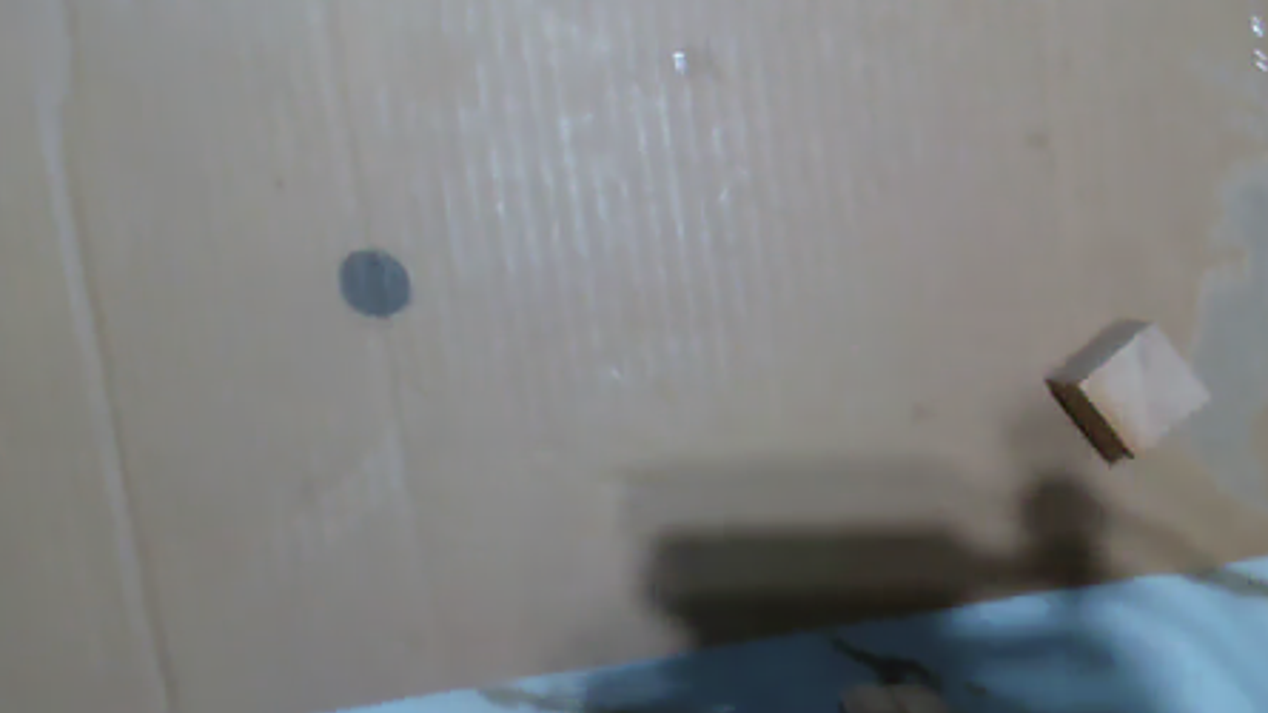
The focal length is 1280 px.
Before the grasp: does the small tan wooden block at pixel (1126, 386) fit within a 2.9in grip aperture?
Yes.
